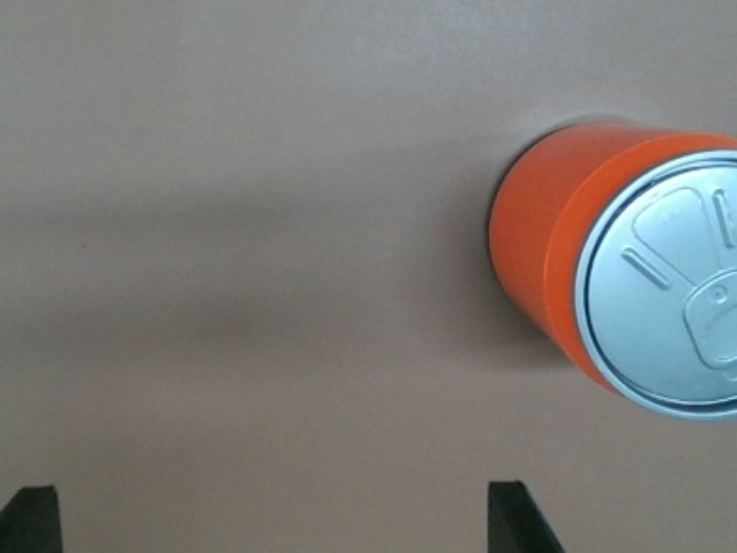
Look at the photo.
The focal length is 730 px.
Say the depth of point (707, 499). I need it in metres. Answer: 0.71 m, roughly.
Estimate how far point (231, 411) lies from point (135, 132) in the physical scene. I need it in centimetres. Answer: Just about 27 cm.
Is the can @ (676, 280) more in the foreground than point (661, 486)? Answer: Yep
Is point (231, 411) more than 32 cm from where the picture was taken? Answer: Yep
